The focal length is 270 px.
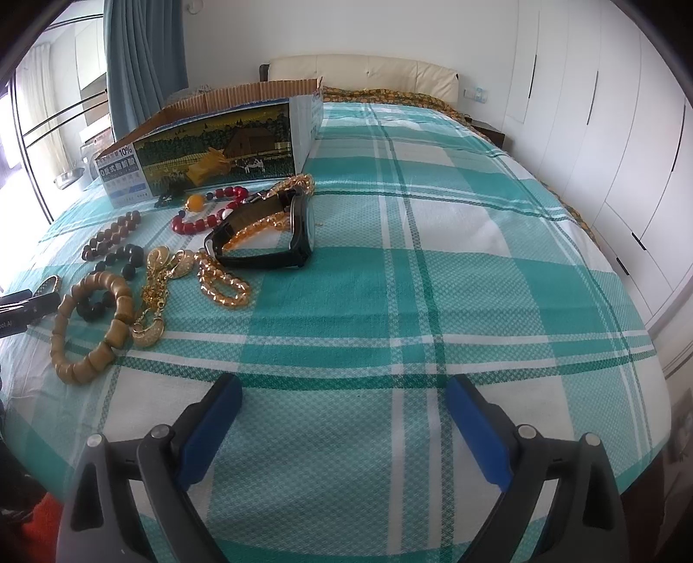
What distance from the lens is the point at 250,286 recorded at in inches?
5.96

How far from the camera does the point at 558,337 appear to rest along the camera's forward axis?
0.411ft

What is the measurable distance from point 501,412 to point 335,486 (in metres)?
0.07

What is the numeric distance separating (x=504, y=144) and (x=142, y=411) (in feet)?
10.17

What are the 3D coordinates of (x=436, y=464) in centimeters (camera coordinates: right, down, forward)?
(3.9, 6.8, 9.0)

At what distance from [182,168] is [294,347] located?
0.24 meters

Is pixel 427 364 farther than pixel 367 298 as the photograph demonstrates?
No

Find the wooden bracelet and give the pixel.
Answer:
(87, 329)

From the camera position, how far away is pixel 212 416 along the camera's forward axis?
7.9cm

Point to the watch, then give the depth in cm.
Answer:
[269, 234], 18.6 cm

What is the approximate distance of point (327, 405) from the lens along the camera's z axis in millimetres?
108

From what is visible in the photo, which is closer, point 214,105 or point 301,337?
point 301,337

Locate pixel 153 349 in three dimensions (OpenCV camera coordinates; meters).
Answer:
(-0.107, 0.028, 0.122)

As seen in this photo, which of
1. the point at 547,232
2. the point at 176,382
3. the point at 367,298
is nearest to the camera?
the point at 176,382

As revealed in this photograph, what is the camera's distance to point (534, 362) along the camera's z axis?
116mm

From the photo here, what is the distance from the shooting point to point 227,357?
12.2cm

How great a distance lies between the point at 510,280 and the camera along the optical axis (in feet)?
0.51

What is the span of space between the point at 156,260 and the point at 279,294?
10.6cm

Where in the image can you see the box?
[217,143]

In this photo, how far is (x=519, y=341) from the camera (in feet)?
0.41
